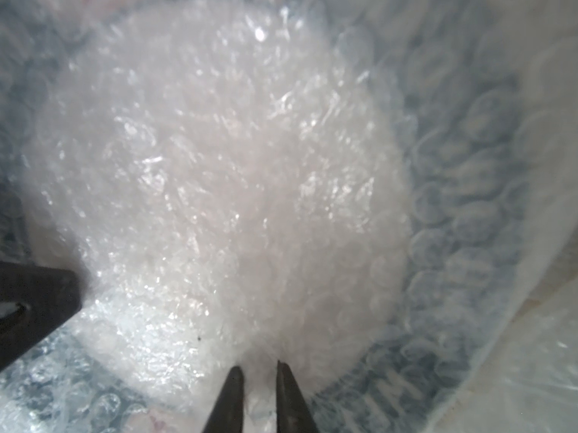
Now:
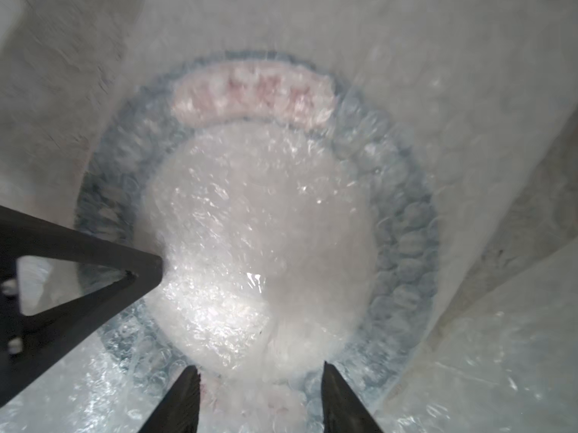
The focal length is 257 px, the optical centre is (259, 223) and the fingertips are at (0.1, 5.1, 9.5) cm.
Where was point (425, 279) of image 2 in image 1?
[505, 236]
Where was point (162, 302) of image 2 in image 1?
[92, 327]
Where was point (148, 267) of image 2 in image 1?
[48, 291]
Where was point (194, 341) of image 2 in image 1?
[149, 374]
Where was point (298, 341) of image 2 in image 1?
[294, 351]
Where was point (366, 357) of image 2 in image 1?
[404, 365]
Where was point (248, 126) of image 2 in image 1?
[173, 6]
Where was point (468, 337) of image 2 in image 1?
[557, 339]
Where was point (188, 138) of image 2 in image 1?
[73, 42]
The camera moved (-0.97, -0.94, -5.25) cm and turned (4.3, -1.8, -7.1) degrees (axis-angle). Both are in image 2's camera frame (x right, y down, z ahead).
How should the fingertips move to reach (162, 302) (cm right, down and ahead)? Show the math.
In image 1: (92, 327)
Lens distortion: small
With the camera's turn undone = (92, 327) rotated by (-4.3, 1.8, 7.1) degrees = (86, 326)
Shift in x = 86 − 162 = -76 px
Pixels from centre = 86 − 259 = -173 px
Depth = (focal length × move right − pixels from centre × move ahead) / shift = (257 × (-0.97) − (-173) × (-5.25)) / (-76) = (-249.29 − 908.25) / (-76) = -1157.54 / (-76) = 15.2 cm
Right of the camera ≈ -5.8 cm
Down from the camera ≈ 4.4 cm
From the fingertips = (right, down, depth) − fingertips = (-5.8, 4.4, 15.2) − (0.1, 5.1, 9.5) = (-5.9, -0.7, 5.7) cm
If I closed now, would that point be between the fingertips? no
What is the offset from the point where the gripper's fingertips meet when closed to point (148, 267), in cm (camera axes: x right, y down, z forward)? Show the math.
In image 1: (48, 291)
Lens distortion: small
With the camera's turn undone = (48, 291) rotated by (-4.3, 1.8, 7.1) degrees = (50, 284)
Shift in x = 50 − 148 = -98 px
Pixels from centre = 50 − 259 = -209 px
Depth = (focal length × move right − pixels from centre × move ahead) / shift = (257 × (-0.97) − (-209) × (-5.25)) / (-98) = (-249.29 − 1097.25) / (-98) = -1346.54 / (-98) = 13.7 cm
Right of the camera ≈ -6.0 cm
Down from the camera ≈ 2.2 cm
From the fingertips = (right, down, depth) − fingertips = (-6.0, 2.2, 13.7) − (0.1, 5.1, 9.5) = (-6.1, -2.9, 4.2) cm
If I closed now, would that point be between the fingertips? no
